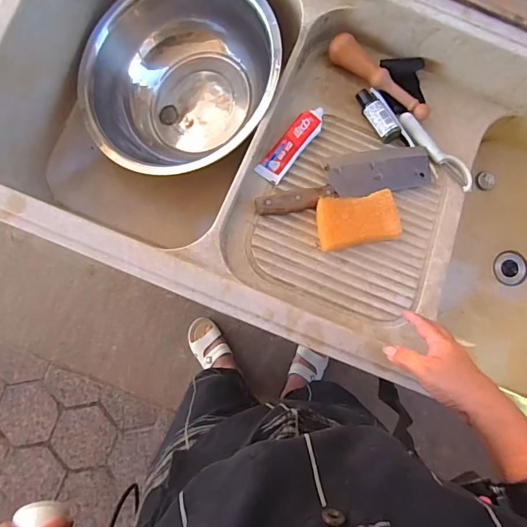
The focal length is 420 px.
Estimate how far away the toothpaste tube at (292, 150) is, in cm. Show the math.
Opposite edges: (322, 107), (263, 178)
Real span ≈ 14.1 cm
Apparent span = √((322 - 263)² + (178 - 107)²) = 92 px
Distance from the camera = focal length × real span / apparent span = 420 × 14.1 / 92 = 64.4 cm
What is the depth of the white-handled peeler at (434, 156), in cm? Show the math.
Opposite edges: (398, 116), (471, 186)
Real span ≈ 16.2 cm
Apparent span = √((471 - 398)² + (186 - 116)²) = 101 px
Distance from the camera = focal length × real span / apparent span = 420 × 16.2 / 101 = 67.4 cm
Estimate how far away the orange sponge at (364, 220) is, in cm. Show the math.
Opposite edges: (316, 226), (397, 211)
Real span ≈ 11.9 cm
Apparent span = √((397 - 316)² + (226 - 211)²) = 82 px
Distance from the camera = focal length × real span / apparent span = 420 × 11.9 / 82 = 61.0 cm
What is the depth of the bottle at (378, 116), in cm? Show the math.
Opposite edges: (361, 89), (396, 139)
Real span ≈ 9.7 cm
Apparent span = √((396 - 361)² + (139 - 89)²) = 61 px
Distance from the camera = focal length × real span / apparent span = 420 × 9.7 / 61 = 66.8 cm
